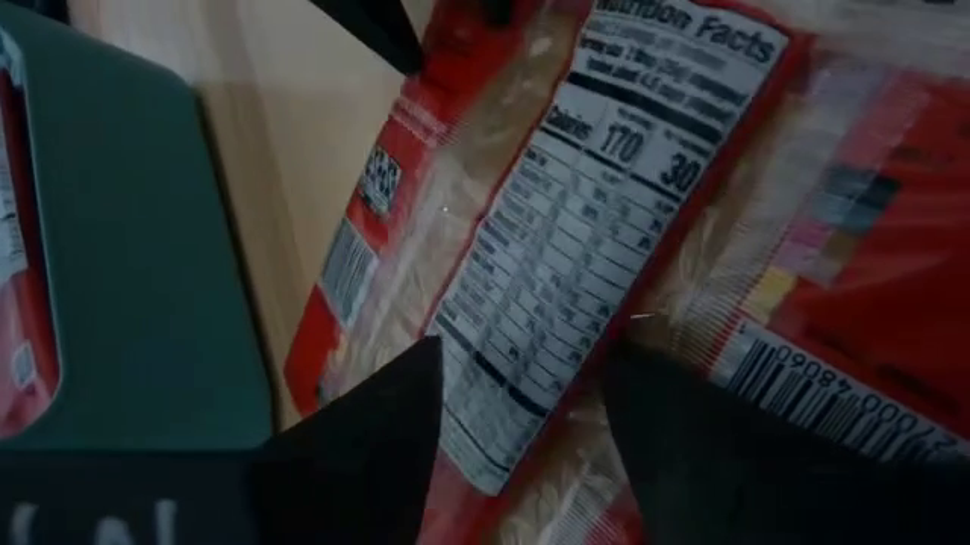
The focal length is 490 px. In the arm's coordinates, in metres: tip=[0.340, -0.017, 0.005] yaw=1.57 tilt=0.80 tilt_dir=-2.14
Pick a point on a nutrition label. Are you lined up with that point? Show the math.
Nutrition label: at (561, 258)
Spot straight below the gripper: (551, 359)
Gap right in the image ≈ 0.003 m
Gap up in the image ≈ 0.024 m
Image right, in the arm's axes = (cos(yaw), sin(yaw)) = (cos(1.57), sin(1.57)) = (0.001, 1.000)
Image up, in the arm's axes = (-sin(yaw), cos(yaw)) = (-1.000, 0.001)
Move = gap right × image right + gap up × image up = 0.003 × (0.001, 1.000) + 0.024 × (-1.000, 0.001) = (-0.024, 0.003) m
Goal = tip + move = (0.340, -0.017) + (-0.024, 0.003) = (0.316, -0.014) m
Length of the move = √((-0.024)² + 0.003²) = 0.024 m
Lined up (within 0.02 m)? 0.024 ≥ 0.02, so no
